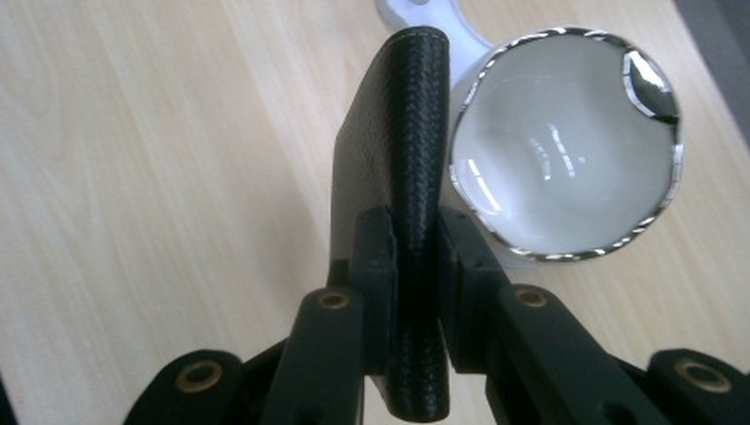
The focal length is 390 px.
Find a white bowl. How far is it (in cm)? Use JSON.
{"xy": [566, 151], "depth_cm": 26.8}
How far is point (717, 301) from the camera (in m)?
0.333
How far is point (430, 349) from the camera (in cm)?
8.9
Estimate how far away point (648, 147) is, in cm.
21.6
